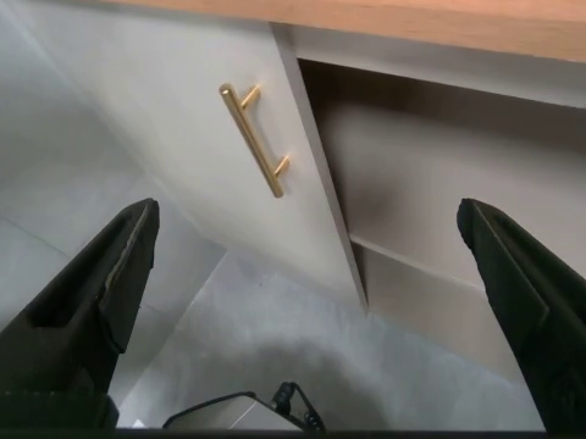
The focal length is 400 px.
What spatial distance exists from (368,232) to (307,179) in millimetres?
211

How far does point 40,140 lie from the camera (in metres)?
0.562

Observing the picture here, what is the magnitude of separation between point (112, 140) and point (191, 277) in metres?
0.449

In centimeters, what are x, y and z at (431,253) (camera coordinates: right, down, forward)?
(17.9, 4.3, 52.6)

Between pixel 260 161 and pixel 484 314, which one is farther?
pixel 484 314

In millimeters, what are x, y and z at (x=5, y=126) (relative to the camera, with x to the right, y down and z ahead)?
(-381, -124, 521)

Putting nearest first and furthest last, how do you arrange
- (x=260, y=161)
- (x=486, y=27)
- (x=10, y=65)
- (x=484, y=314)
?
(x=486, y=27)
(x=260, y=161)
(x=10, y=65)
(x=484, y=314)

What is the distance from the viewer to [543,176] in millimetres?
534

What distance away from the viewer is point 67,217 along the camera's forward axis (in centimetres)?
63.9

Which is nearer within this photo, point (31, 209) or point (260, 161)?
point (260, 161)

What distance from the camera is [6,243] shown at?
57.8cm

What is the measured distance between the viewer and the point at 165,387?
0.987 metres

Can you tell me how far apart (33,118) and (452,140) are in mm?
594

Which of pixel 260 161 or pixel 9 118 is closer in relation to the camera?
pixel 260 161

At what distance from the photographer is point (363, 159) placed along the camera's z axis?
2.061 ft

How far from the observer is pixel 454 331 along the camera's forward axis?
28.33 inches

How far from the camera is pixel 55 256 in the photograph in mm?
646

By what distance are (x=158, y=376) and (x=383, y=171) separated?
2.550ft

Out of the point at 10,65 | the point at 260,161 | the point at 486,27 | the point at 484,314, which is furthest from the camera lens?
the point at 484,314

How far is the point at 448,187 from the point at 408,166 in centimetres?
6.6

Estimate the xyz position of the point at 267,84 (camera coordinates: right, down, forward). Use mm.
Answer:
(-19, -100, 296)

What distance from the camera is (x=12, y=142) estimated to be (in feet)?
1.753

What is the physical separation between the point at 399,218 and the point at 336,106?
0.770 feet
